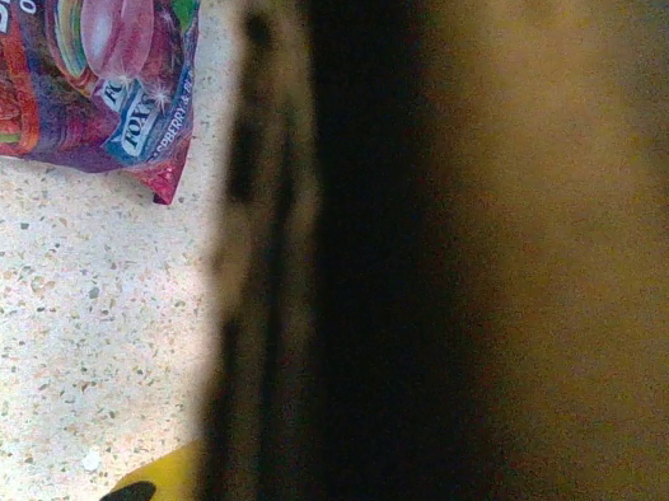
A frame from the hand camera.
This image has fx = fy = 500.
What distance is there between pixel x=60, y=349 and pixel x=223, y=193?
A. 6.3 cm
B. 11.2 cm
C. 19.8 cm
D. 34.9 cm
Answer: B
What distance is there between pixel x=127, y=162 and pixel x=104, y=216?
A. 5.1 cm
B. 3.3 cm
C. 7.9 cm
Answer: B
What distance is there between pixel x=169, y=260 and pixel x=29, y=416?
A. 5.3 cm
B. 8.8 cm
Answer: B
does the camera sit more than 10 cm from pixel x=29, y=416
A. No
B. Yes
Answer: B
